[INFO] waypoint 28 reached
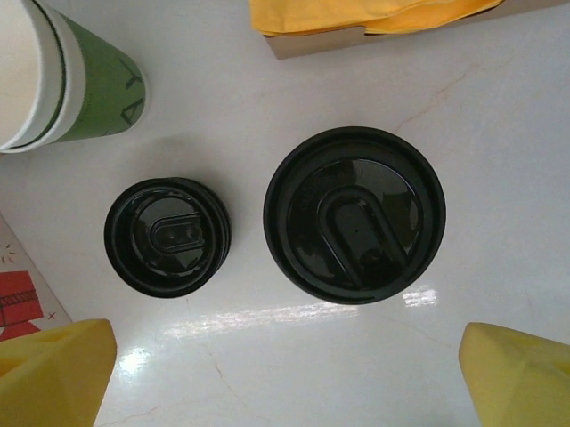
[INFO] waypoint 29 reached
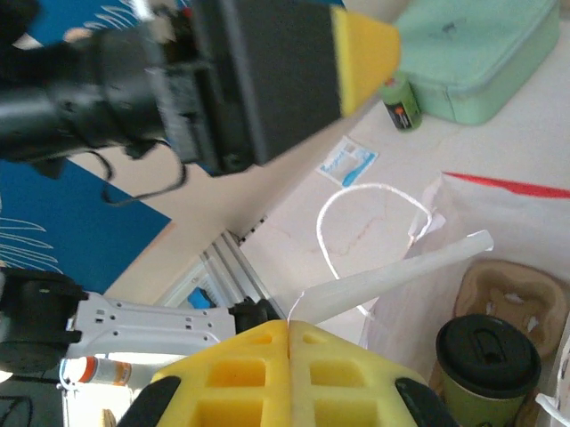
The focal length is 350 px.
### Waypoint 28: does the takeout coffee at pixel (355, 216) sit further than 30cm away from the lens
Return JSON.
{"value": false}

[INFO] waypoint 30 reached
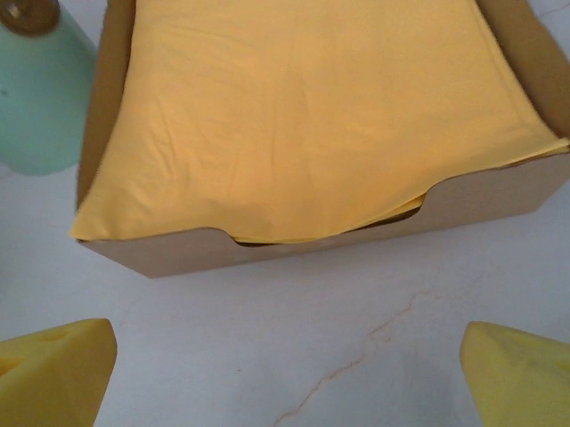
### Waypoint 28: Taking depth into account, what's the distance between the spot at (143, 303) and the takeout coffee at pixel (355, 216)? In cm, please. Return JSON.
{"value_cm": 24.6}

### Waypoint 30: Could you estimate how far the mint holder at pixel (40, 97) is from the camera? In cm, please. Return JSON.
{"value_cm": 19.9}

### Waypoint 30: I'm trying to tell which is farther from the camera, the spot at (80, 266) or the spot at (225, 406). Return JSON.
{"value": "spot at (80, 266)"}

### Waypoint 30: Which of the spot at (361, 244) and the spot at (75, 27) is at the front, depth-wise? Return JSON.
{"value": "spot at (361, 244)"}

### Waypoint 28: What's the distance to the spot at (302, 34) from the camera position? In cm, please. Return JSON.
{"value_cm": 21.4}

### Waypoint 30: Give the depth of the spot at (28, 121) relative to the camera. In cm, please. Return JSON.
{"value_cm": 20.3}

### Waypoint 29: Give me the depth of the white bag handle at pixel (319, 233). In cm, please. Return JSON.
{"value_cm": 65.7}

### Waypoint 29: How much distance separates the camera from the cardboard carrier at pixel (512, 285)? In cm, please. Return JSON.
{"value_cm": 42.9}

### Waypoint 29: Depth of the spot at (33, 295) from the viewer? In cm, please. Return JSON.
{"value_cm": 36.1}

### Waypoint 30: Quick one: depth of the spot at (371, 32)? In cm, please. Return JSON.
{"value_cm": 18.6}

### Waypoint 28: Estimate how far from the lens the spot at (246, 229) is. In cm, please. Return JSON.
{"value_cm": 29.6}

